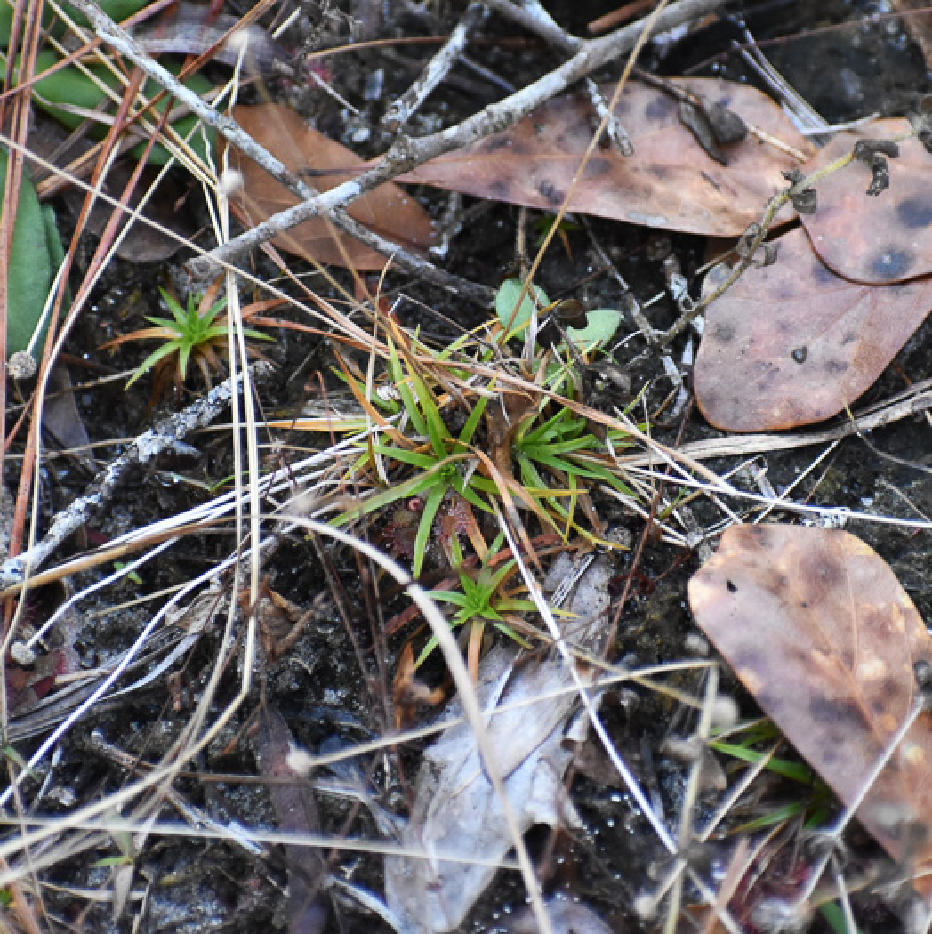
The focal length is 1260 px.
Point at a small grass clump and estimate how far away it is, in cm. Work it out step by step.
Location: (187, 340)
Edge pixels: (127, 383), (265, 303)
Apparent span = √((265 − 127)² + (383 − 303)²) = 160 px
True span ≈ 2.8 cm
Distance = focal length × true span ÷ apparent span = 1260 × 2.8 ÷ 160 = 22.1 cm
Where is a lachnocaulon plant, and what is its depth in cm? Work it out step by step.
Location: (475, 463)
Edge pixels: (390, 321), (532, 605)
Apparent span = √((532 − 390)² + (605 − 321)²) = 318 px
True span ≈ 5.1 cm
Distance = focal length × true span ÷ apparent span = 1260 × 5.1 ÷ 318 = 20.2 cm
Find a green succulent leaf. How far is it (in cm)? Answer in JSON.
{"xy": [511, 301], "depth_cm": 21.6}
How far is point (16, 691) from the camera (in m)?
0.20
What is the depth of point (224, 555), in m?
0.21
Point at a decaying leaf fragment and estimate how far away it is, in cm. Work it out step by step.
Location: (632, 178)
Edge pixels: (404, 178), (810, 150)
Apparent span = √((810 − 404)² + (178 − 150)²) = 407 px
True span ≈ 7.2 cm
Distance = focal length × true span ÷ apparent span = 1260 × 7.2 ÷ 407 = 22.3 cm
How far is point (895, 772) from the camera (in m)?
0.18
